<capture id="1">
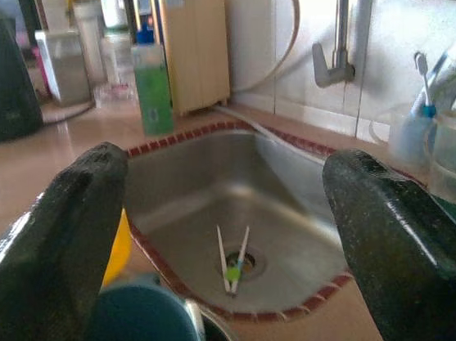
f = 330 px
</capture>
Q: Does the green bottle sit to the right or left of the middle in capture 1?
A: Left
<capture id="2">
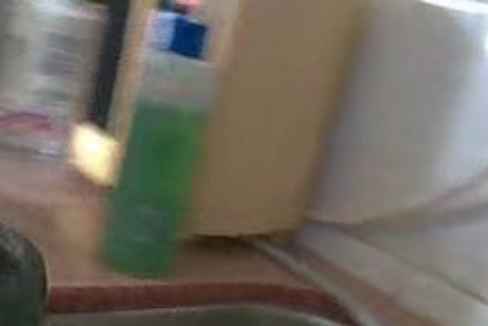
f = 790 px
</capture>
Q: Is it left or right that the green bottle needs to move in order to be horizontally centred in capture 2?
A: Right
